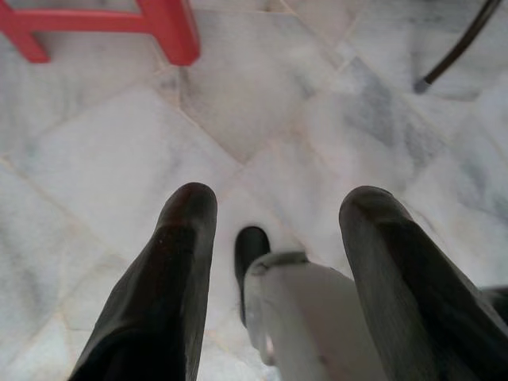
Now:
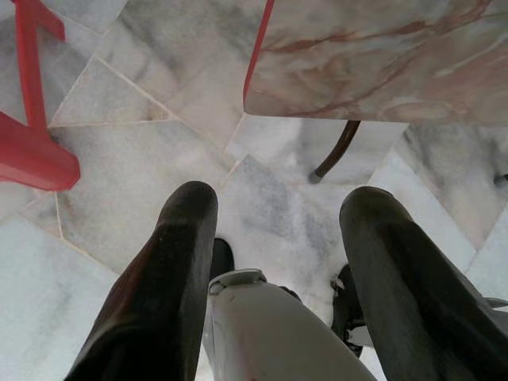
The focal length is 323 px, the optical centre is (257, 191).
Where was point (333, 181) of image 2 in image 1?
[438, 94]
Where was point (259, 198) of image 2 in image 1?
[363, 100]
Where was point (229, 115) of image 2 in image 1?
[343, 16]
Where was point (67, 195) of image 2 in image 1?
[186, 71]
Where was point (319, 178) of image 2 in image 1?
[426, 86]
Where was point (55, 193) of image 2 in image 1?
[176, 67]
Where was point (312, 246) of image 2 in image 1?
[409, 154]
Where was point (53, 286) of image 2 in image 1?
[166, 150]
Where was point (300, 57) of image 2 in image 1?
out of view
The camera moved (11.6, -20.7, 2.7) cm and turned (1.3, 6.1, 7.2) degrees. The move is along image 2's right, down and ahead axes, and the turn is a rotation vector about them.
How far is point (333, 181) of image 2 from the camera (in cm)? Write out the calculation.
Match in image 1: (438, 94)
Lens distortion: small
Without the rotation = (438, 94) rotated by (-1.3, -6.1, -7.2) degrees = (382, 88)
Disparity in y = 88 − 181 = -93 px
Pixels from centre = 88 − 191 = -103 px
Depth = (focal length × move down − pixels from centre × move ahead) / disparity = (323 × (-20.7) − (-103) × 2.7) / (-93) = (-6686.1 − (-278.1)) / (-93) = -6408 / (-93) = 68.9 cm
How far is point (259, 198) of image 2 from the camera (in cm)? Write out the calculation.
Match in image 1: (363, 100)
Lens distortion: small
Without the rotation = (363, 100) rotated by (-1.3, -6.1, -7.2) degrees = (314, 100)
Disparity in y = 100 − 198 = -98 px
Pixels from centre = 100 − 191 = -91 px
Depth = (focal length × move down − pixels from centre × move ahead) / disparity = (323 × (-20.7) − (-91) × 2.7) / (-98) = (-6686.1 − (-245.7)) / (-98) = -6440.4 / (-98) = 65.7 cm
